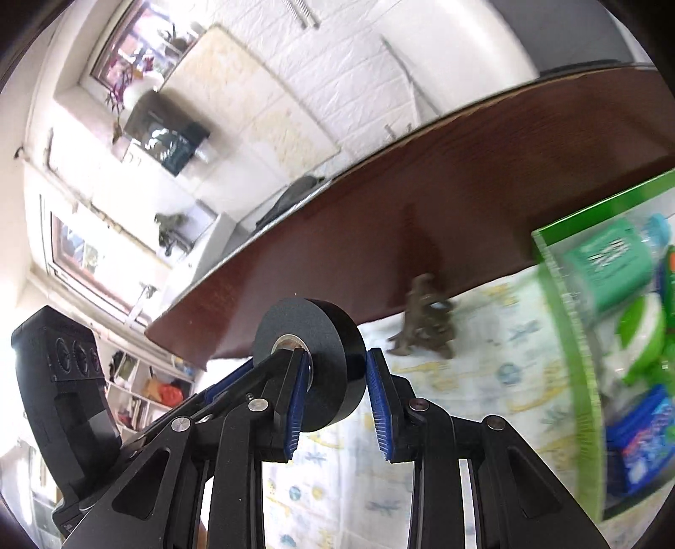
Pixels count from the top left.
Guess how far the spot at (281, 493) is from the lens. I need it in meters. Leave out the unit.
0.229
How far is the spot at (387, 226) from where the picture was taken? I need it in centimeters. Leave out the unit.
17.0
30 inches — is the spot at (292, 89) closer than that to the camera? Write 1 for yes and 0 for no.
1
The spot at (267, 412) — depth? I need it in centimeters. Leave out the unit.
7.4
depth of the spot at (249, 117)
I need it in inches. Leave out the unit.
21.0
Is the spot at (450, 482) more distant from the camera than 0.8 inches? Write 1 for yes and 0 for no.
1
